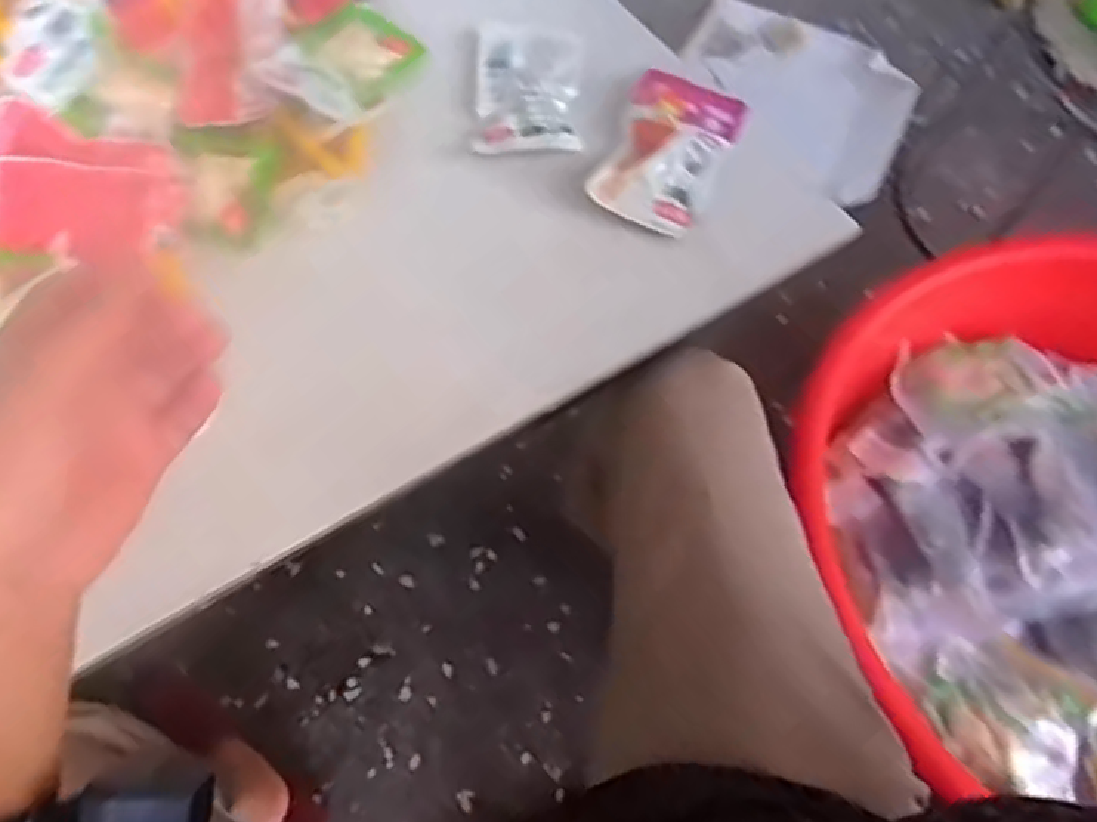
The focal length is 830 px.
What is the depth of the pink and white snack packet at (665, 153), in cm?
58.1
